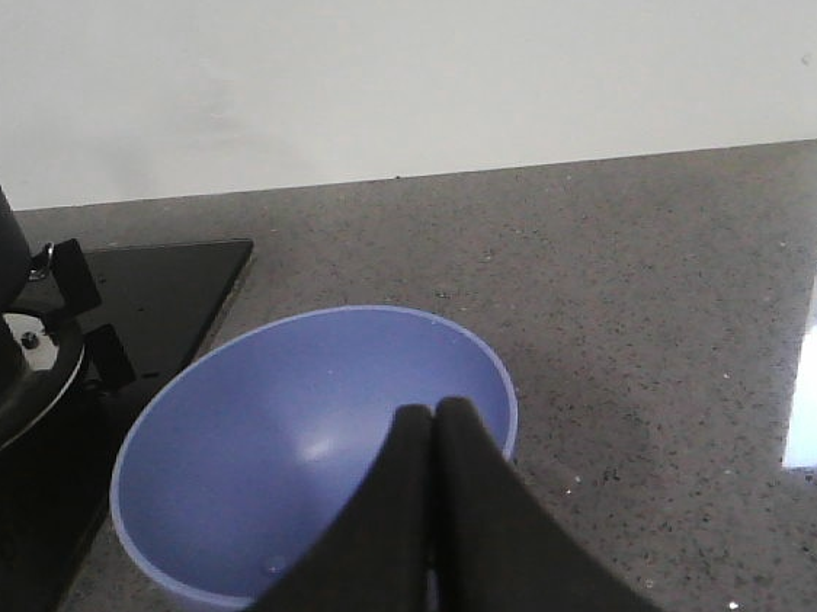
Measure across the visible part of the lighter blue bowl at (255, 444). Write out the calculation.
Physical size ≈ 14.8 cm
Edge pixels: (122, 541), (476, 337)
Size in the image = √((476 − 122)² + (541 − 337)²) = 409 px
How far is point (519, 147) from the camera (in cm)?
62.0
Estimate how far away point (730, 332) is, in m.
0.40
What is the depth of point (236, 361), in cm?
32.0
